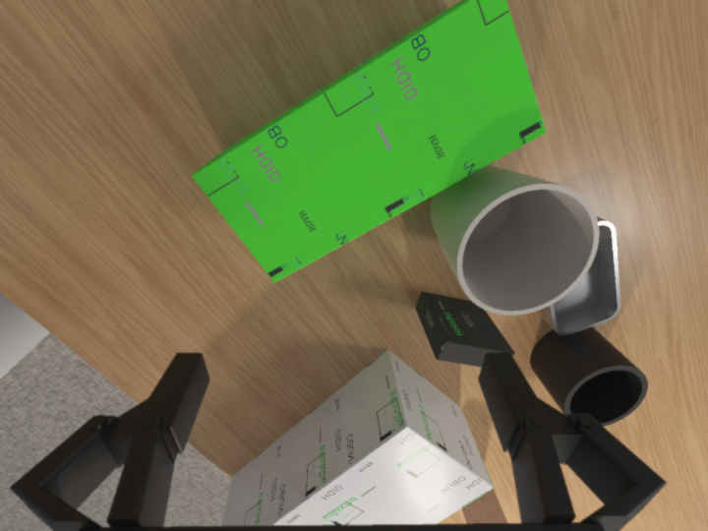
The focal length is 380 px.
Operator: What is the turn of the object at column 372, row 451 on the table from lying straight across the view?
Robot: 45 deg.
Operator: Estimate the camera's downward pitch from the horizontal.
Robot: 63 deg.
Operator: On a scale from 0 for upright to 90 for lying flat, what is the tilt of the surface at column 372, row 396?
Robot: 0 deg.
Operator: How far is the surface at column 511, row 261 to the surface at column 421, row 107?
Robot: 5.5 inches.
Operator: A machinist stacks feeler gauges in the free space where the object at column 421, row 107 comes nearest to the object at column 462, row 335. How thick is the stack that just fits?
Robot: 4.1 inches.
